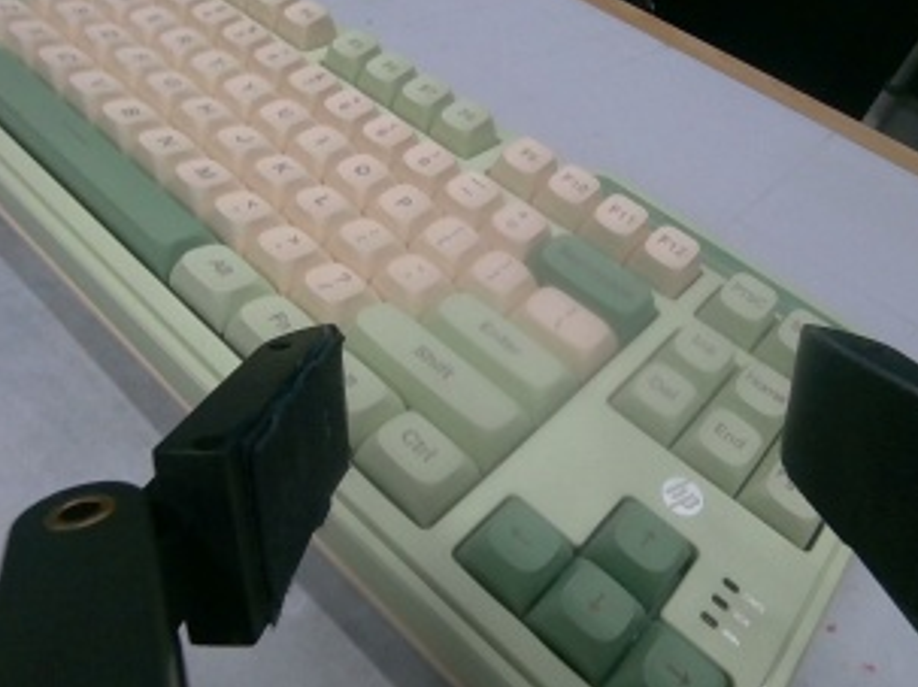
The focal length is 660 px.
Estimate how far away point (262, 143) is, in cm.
20.1
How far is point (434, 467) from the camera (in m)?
0.139
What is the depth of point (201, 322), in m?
0.164
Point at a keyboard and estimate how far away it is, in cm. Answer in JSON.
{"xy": [262, 186], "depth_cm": 19.2}
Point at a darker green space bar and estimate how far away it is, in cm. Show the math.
Pixel: (153, 222)
Edges: (56, 178), (99, 131)
Size in the image = √((99 - 56)² + (178 - 131)²) = 64 px
Real size ≈ 1.8 cm
Distance from the camera = focal length · real size / size in the image = 660 · 1.8 / 64 = 18.6 cm
